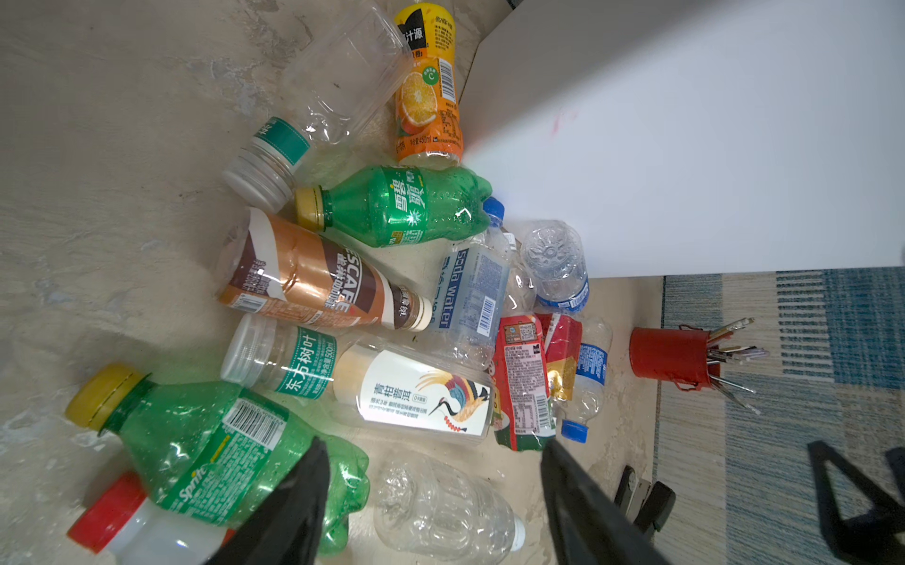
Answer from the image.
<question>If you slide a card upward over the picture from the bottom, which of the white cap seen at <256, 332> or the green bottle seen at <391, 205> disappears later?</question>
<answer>The green bottle.</answer>
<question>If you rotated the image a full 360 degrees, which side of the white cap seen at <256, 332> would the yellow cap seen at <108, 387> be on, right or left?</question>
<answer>Left.</answer>
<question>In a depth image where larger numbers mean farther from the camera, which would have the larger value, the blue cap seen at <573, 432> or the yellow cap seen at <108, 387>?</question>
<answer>The blue cap.</answer>
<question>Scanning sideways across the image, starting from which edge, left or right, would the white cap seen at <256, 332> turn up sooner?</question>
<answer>Left.</answer>
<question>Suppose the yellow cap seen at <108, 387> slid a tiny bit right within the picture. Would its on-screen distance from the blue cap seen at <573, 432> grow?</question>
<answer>No.</answer>
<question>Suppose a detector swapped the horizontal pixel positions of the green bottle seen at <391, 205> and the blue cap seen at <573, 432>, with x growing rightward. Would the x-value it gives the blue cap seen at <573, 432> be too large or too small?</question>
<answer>Too small.</answer>
